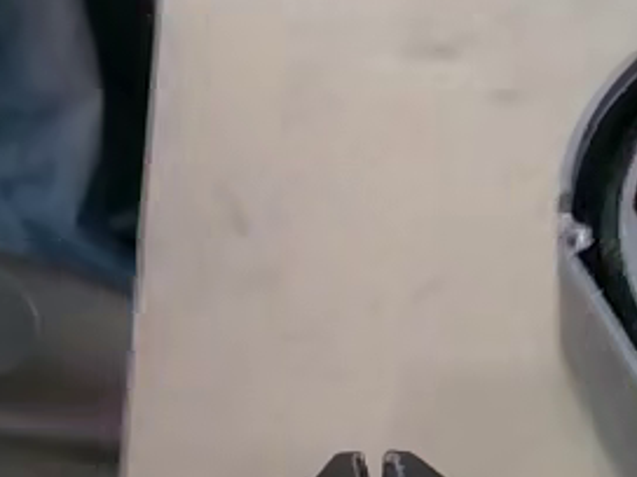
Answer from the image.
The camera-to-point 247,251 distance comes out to 151 millimeters.
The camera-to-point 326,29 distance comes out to 189 millimeters.
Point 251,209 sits 158 millimeters from the camera.
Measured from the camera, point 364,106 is 171 millimeters away.
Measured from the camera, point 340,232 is 150 millimeters away.
